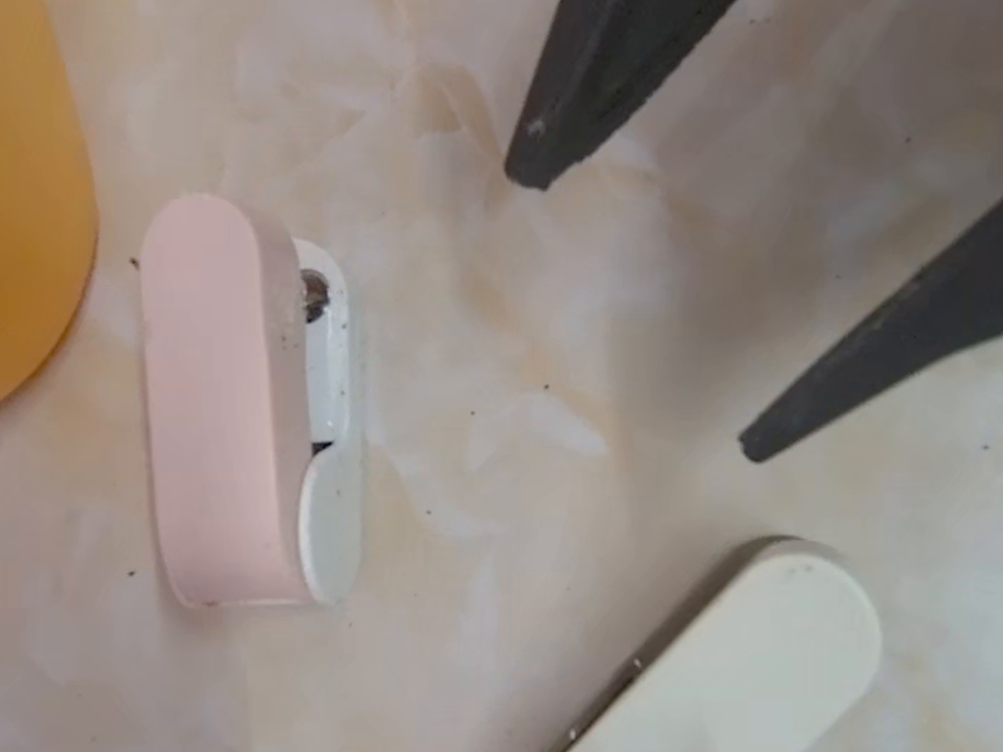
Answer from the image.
- Determine whether the small pink stapler must move left or right to become horizontally centred in the image.
= right
- Is the small pink stapler narrow enough to fit in a gripper that opens to 6.6 centimetres? Write 1 for yes and 0 for no.
= 1
